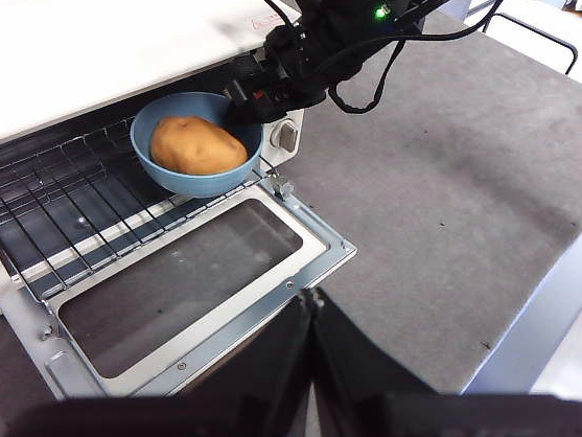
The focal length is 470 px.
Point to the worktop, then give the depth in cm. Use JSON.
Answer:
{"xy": [460, 187], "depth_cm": 64.0}

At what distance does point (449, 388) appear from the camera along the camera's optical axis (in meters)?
0.453

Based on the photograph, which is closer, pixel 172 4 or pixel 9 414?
pixel 9 414

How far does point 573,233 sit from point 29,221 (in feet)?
2.103

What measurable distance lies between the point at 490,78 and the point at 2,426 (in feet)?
2.773

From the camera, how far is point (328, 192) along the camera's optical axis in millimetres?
605

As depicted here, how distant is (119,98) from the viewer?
0.366 m

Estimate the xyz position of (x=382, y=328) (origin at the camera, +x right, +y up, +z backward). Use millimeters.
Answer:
(95, -114, -488)

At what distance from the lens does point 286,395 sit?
0.086m

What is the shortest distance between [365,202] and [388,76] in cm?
31.0

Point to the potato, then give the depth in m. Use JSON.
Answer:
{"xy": [200, 144], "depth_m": 0.448}

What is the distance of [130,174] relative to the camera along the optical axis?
1.811 ft

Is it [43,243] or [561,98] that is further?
[561,98]

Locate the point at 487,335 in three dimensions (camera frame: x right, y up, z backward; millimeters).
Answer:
(206, -122, -495)

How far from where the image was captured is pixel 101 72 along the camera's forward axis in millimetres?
373

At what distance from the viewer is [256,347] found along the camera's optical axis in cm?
9.5

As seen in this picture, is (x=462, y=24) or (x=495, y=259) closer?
(x=495, y=259)

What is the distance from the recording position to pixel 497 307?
0.518m

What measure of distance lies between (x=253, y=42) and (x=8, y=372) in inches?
14.12

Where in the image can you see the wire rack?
(68, 202)
